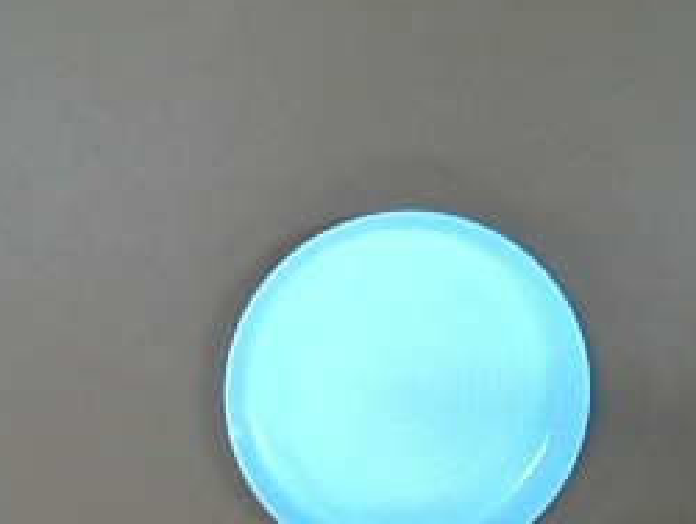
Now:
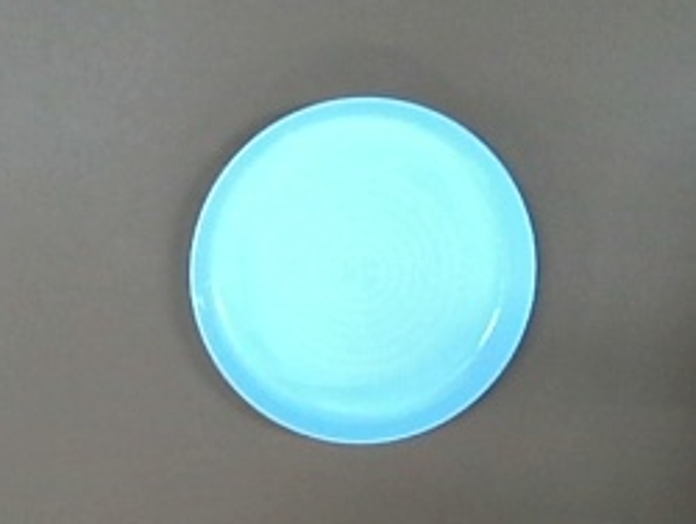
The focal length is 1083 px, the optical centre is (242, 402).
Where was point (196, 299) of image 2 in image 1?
[229, 415]
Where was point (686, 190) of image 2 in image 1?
out of view
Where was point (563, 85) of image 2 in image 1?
[618, 198]
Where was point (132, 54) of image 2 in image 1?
[167, 162]
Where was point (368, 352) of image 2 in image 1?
[410, 474]
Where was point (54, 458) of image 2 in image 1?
out of view
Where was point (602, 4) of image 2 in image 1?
[659, 116]
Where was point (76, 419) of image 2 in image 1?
out of view
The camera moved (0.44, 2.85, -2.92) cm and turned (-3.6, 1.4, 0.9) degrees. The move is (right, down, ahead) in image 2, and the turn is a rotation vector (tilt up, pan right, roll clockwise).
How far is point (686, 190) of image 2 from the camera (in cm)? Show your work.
Same point in image 1: out of view, so can't triangulate
Estimated depth: about 58.7 cm
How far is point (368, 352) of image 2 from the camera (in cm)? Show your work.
Same point in image 1: (410, 474)
Lens distortion: small
With the camera's turn undone = (410, 474) rotated by (3.6, -1.4, -0.9) degrees = (383, 403)
Disparity in y = 403 - 352 = 51 px
Pixels from centre = 403 - 402 = 1 px
Depth = (focal length * move down - pixels from centre * move ahead) / disparity = (1083 * 2.85 - 1 * (-2.92)) / 51 = (3086.55 - (-2.92)) / 51 = 3089.47 / 51 = 60.6 cm
